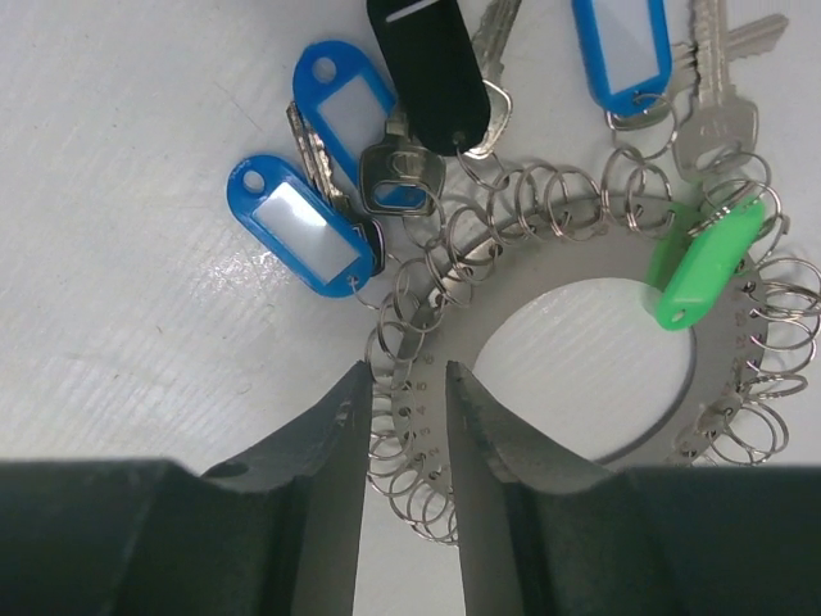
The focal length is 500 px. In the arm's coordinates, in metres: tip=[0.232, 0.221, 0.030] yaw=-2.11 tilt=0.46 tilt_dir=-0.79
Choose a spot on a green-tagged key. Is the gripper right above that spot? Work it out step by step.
Green-tagged key: at (711, 262)
Going straight down, the gripper lands at: (400, 342)
Offset right in the picture ≈ 0.097 m
Offset up in the picture ≈ 0.028 m
Picture right, in the arm's axes = (cos(yaw), sin(yaw)) = (cos(-2.11), sin(-2.11)) = (-0.513, -0.858)
Picture up, in the arm's axes = (-sin(yaw), cos(yaw)) = (0.858, -0.513)
Move = offset right · picture right + offset up · picture up = 0.097 · (-0.513, -0.858) + 0.028 · (0.858, -0.513) = (-0.026, -0.098) m
Goal = tip + move = (0.232, 0.221) + (-0.026, -0.098) = (0.206, 0.123) m
Distance to move = √((-0.026)² + (-0.098)²) = 0.101 m
Lined up (within 0.02 m)? 0.101 ≥ 0.02, so no
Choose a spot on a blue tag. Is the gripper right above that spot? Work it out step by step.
Blue tag: at (309, 236)
Going straight down, the gripper lands at: (400, 342)
Offset right in the picture ≈ -0.026 m
Offset up in the picture ≈ 0.038 m
Picture right, in the arm's axes = (cos(yaw), sin(yaw)) = (cos(-2.11), sin(-2.11)) = (-0.513, -0.858)
Picture up, in the arm's axes = (-sin(yaw), cos(yaw)) = (0.858, -0.513)
Move = offset right · picture right + offset up · picture up = -0.026 · (-0.513, -0.858) + 0.038 · (0.858, -0.513) = (0.046, 0.003) m
Goal = tip + move = (0.232, 0.221) + (0.046, 0.003) = (0.278, 0.224) m
Distance to move = √(0.046² + 0.003²) = 0.046 m
Lined up (within 0.02 m)? 0.046 ≥ 0.02, so no
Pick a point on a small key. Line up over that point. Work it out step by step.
Small key: at (314, 157)
Going straight down, the gripper lands at: (400, 342)
Offset right in the picture ≈ -0.023 m
Offset up in the picture ≈ 0.061 m
Picture right, in the arm's axes = (cos(yaw), sin(yaw)) = (cos(-2.11), sin(-2.11)) = (-0.513, -0.858)
Picture up, in the arm's axes = (-sin(yaw), cos(yaw)) = (0.858, -0.513)
Move = offset right · picture right + offset up · picture up = -0.023 · (-0.513, -0.858) + 0.061 · (0.858, -0.513) = (0.064, -0.012) m
Goal = tip + move = (0.232, 0.221) + (0.064, -0.012) = (0.296, 0.209) m
Distance to move = √(0.064² + (-0.012)²) = 0.065 m
Lined up already (within 0.02 m)? 0.065 ≥ 0.02, so no
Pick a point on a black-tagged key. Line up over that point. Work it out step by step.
Black-tagged key: at (423, 37)
Going straight down, the gripper lands at: (400, 342)
Offset right in the picture ≈ 0.006 m
Offset up in the picture ≈ 0.089 m
Picture right, in the arm's axes = (cos(yaw), sin(yaw)) = (cos(-2.11), sin(-2.11)) = (-0.513, -0.858)
Picture up, in the arm's axes = (-sin(yaw), cos(yaw)) = (0.858, -0.513)
Move = offset right · picture right + offset up · picture up = 0.006 · (-0.513, -0.858) + 0.089 · (0.858, -0.513) = (0.073, -0.051) m
Goal = tip + move = (0.232, 0.221) + (0.073, -0.051) = (0.305, 0.170) m
Distance to move = √(0.073² + (-0.051)²) = 0.089 m
Lined up already (within 0.02 m)? 0.089 ≥ 0.02, so no
